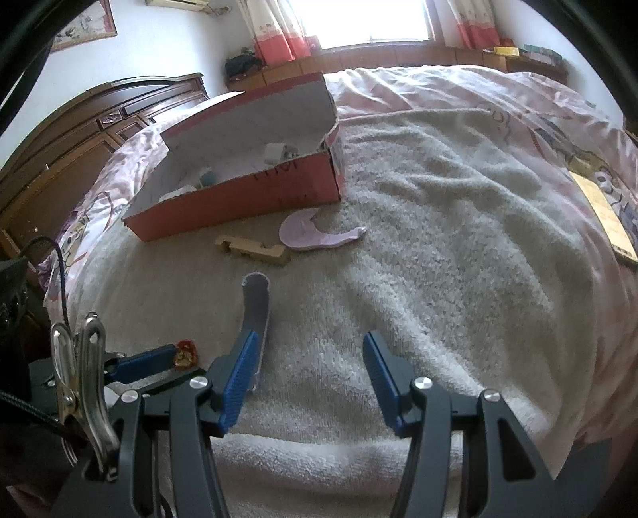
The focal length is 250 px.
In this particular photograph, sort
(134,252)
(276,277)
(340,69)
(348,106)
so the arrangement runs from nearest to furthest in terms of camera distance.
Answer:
(276,277) → (134,252) → (348,106) → (340,69)

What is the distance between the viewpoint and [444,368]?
0.356 ft

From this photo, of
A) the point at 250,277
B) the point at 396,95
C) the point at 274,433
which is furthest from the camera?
the point at 396,95

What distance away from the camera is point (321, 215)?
0.675 ft

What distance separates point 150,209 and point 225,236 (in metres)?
0.11

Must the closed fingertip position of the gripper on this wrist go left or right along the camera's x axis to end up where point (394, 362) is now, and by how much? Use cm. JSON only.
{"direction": "right", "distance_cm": 3.3}

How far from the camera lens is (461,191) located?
164 mm

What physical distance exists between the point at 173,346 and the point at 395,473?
16.3 cm

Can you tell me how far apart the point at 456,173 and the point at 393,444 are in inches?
8.59

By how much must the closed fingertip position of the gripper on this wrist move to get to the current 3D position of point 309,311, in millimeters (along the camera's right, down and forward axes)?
(-1, -11, 30)

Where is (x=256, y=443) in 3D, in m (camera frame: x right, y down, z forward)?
(-0.027, 0.090, 0.103)

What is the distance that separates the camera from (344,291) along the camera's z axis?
15.9 cm

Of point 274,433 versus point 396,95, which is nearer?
point 274,433

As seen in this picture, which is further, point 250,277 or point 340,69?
point 340,69

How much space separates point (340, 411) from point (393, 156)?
0.24 metres

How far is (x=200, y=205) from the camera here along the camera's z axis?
0.22 meters

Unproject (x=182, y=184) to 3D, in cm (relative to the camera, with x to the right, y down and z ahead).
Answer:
(-20.3, -14.2, 33.9)

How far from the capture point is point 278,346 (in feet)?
0.50

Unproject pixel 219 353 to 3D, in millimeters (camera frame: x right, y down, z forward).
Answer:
(-63, 57, 159)

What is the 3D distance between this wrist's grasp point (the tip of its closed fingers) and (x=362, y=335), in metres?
0.03

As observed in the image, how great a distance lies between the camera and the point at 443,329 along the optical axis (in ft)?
0.42

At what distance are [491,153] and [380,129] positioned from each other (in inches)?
5.70

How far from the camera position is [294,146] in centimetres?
29.1

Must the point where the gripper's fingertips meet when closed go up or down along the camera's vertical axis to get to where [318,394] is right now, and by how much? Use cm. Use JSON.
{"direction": "down", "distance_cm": 3.3}

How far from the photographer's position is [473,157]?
20.2cm

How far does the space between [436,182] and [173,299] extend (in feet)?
0.86

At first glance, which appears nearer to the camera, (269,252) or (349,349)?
(349,349)
